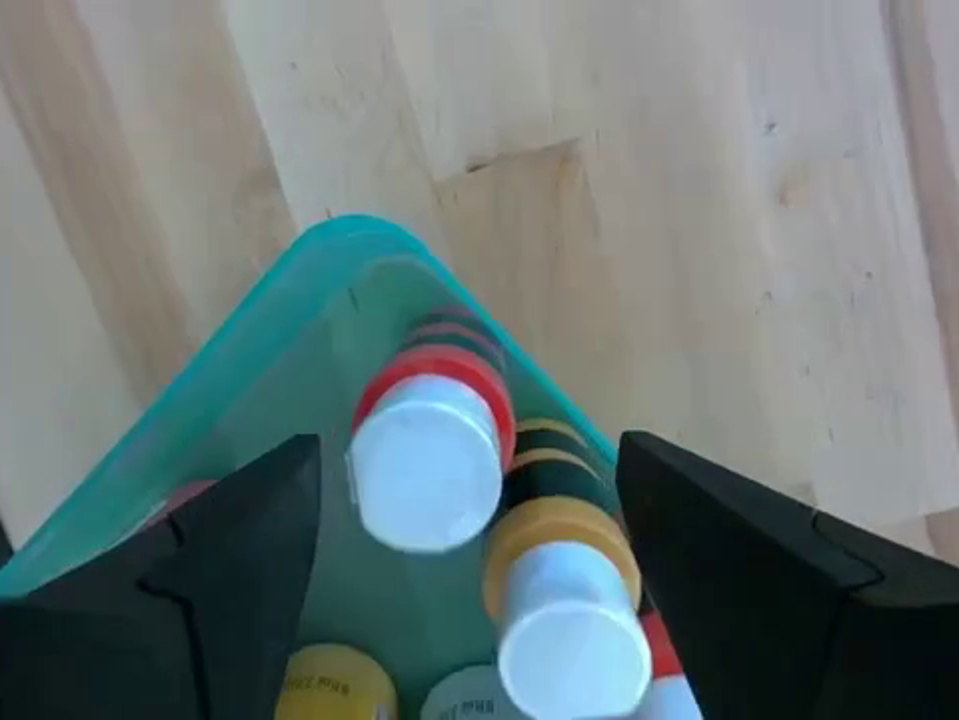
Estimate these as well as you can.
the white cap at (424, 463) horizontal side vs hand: left
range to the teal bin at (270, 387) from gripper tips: 12.4cm
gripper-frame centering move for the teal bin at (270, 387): left 6.2cm, down 3.1cm
